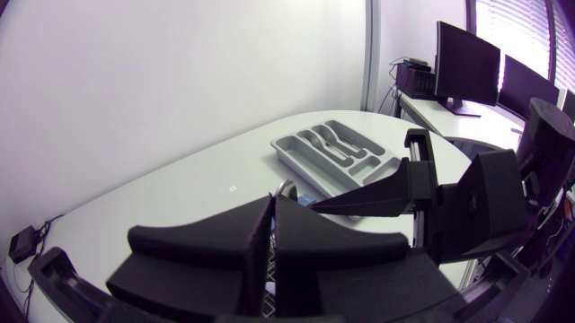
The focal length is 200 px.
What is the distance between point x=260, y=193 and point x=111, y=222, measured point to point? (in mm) 473 millimetres.
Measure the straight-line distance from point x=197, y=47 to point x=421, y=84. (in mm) 1295 millimetres.
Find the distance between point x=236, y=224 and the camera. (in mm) 59 millimetres.
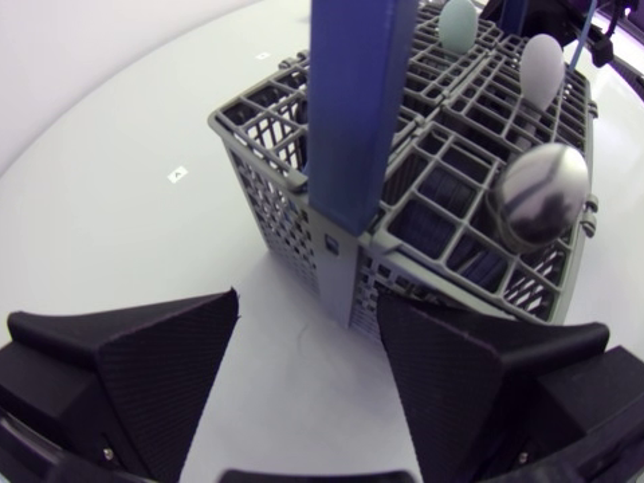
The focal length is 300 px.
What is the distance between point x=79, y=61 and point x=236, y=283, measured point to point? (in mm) 521 millimetres.
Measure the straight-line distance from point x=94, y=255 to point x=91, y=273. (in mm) 18 millimetres.
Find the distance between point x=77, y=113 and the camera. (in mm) 354 millimetres.
